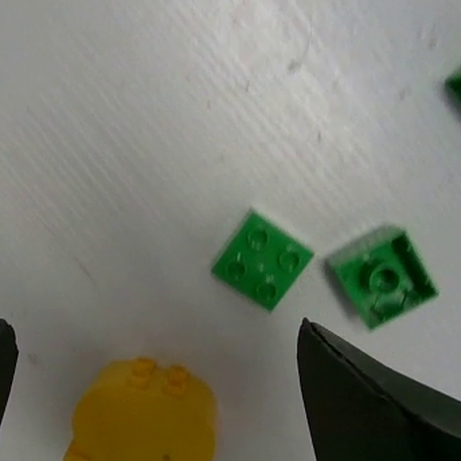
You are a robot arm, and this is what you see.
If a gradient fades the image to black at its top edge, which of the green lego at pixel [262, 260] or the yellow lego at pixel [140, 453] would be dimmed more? the green lego
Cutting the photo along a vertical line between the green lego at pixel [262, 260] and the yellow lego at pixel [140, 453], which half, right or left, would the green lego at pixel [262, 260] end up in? right
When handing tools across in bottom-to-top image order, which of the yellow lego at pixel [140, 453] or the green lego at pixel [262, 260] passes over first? the yellow lego
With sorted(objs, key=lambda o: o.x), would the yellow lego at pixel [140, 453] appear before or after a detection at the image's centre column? before
